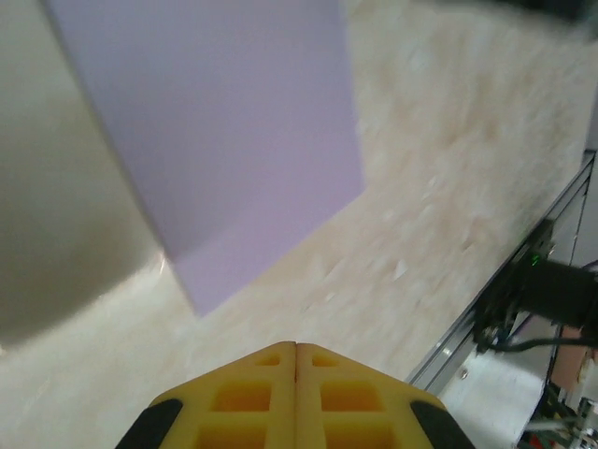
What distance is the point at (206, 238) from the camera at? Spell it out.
One hundred twenty-four millimetres.
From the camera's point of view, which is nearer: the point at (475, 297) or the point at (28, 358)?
The point at (28, 358).
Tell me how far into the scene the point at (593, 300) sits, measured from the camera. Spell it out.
Three hundred thirty-seven millimetres.
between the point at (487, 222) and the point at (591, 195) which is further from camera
The point at (591, 195).
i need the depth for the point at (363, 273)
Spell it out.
One hundred ninety-five millimetres.
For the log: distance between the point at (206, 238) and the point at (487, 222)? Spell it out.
Two hundred sixty-six millimetres.
